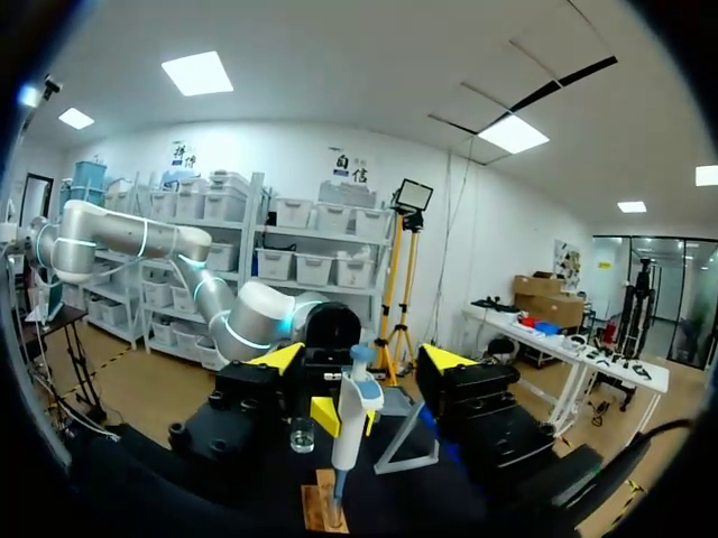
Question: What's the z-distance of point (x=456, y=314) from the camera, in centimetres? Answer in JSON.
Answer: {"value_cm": 277.8}

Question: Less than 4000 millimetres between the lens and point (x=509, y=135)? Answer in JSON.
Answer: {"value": true}

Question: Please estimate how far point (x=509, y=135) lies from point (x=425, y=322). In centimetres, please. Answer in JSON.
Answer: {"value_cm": 233.1}

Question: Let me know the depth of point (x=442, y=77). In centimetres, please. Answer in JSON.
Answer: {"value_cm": 132.0}

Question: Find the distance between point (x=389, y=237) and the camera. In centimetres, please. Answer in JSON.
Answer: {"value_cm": 204.5}

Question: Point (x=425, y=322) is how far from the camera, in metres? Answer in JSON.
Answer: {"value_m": 2.682}

